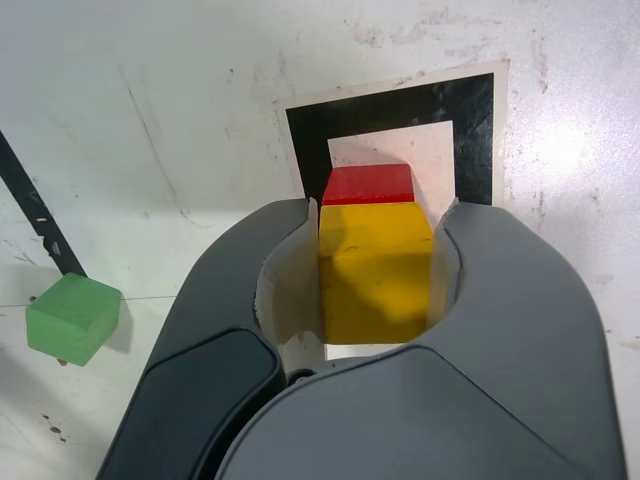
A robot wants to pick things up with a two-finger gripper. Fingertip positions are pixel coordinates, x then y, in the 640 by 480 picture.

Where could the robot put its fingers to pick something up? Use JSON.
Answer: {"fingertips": [[98, 269], [103, 354]]}

